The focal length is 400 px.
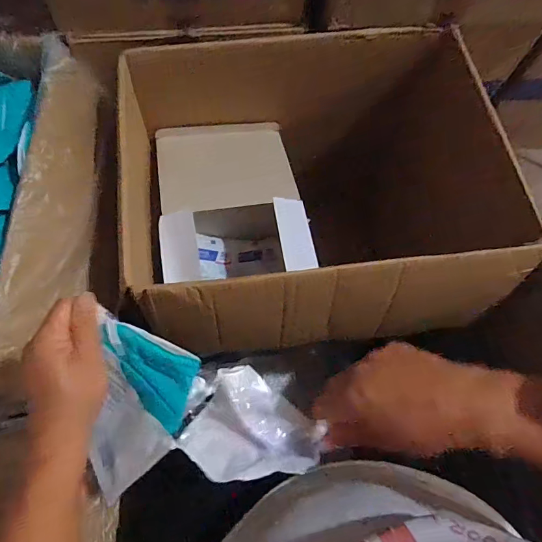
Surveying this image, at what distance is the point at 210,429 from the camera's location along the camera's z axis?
1.085ft

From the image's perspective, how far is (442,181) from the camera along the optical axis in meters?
0.720

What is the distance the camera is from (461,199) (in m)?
0.692

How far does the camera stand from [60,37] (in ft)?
1.975

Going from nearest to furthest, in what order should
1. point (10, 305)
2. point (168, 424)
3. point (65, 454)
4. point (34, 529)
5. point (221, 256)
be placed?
point (34, 529) → point (65, 454) → point (168, 424) → point (10, 305) → point (221, 256)

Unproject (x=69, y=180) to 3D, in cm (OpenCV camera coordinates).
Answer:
(-31.1, -13.9, 57.6)

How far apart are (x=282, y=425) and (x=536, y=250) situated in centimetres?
44.4

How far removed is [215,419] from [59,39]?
64.2 cm

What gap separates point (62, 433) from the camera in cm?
27.6

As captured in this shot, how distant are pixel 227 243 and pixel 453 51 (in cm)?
52.6

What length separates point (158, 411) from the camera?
12.35 inches

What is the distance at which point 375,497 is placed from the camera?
342 millimetres

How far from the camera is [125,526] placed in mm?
495

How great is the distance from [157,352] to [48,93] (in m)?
0.501

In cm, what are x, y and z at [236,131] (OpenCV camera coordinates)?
(-7.5, -28.7, 79.8)

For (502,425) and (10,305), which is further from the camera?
(10,305)

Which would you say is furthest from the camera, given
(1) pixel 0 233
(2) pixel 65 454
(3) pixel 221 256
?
(3) pixel 221 256

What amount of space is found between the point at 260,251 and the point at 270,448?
57.5 centimetres

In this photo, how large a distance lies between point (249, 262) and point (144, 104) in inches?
15.34

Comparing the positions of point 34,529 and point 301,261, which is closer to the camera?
point 34,529

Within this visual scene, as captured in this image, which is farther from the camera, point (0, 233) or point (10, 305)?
point (0, 233)

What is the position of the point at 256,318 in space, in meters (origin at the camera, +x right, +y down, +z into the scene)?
(-0.027, 0.073, 0.624)

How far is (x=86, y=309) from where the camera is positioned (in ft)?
1.016
